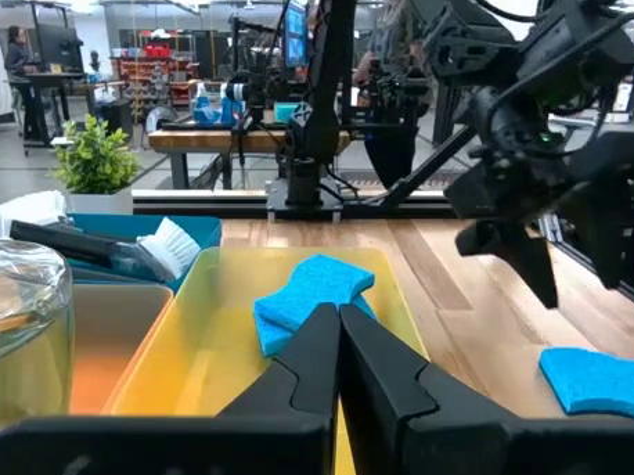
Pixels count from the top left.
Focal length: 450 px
jaws-to-blue sponge @ 601,384 translation:
Right by 22.8 cm / down by 16.7 cm / forward by 20.1 cm
